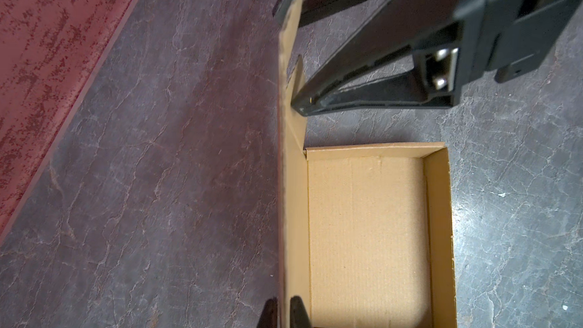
**Am I, at my fingertips, closer than 24 centimetres to the box at pixel (367, 231)?**
Yes.

